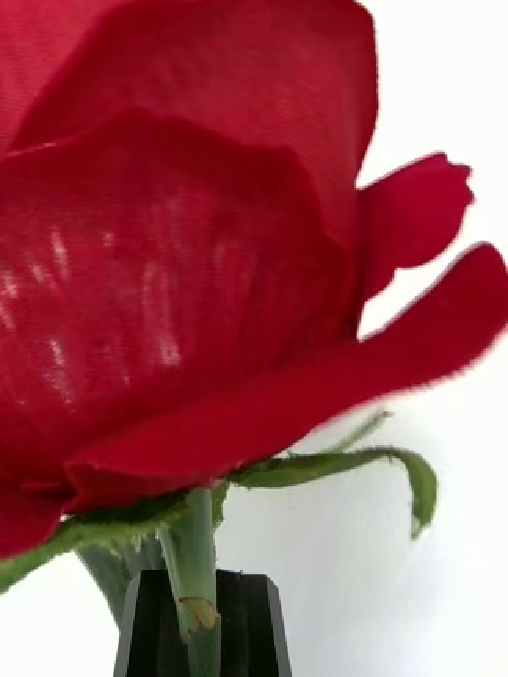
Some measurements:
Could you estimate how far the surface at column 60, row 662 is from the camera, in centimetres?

17.9 centimetres

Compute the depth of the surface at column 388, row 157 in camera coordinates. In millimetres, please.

214 millimetres

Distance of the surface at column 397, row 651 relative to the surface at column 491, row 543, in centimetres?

4.4 centimetres

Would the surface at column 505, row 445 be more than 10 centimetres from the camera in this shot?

yes

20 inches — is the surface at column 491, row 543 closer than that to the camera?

yes

